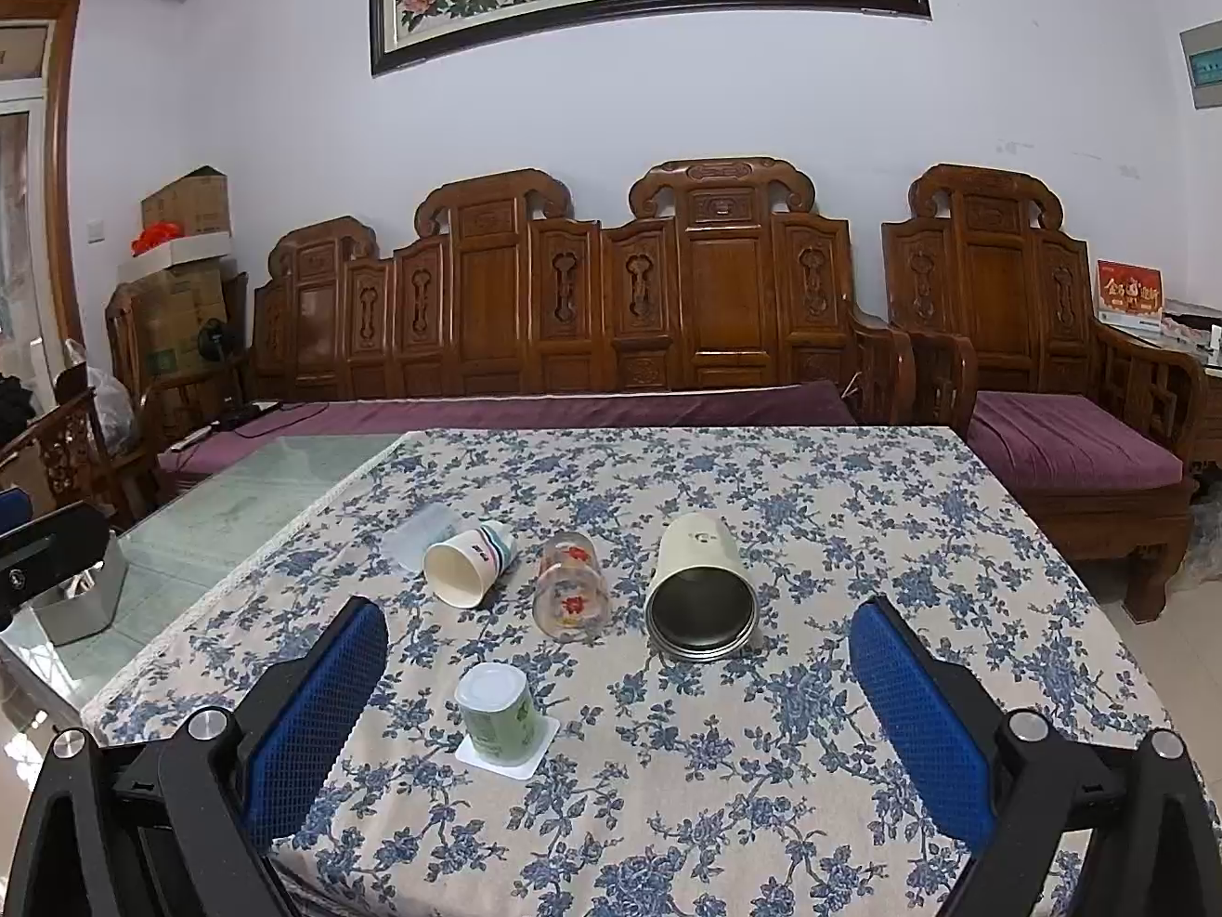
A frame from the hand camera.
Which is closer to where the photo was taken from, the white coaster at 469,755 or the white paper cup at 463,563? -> The white coaster
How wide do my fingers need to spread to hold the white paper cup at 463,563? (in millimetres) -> 62 millimetres
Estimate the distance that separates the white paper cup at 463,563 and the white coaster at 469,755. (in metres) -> 0.200 metres
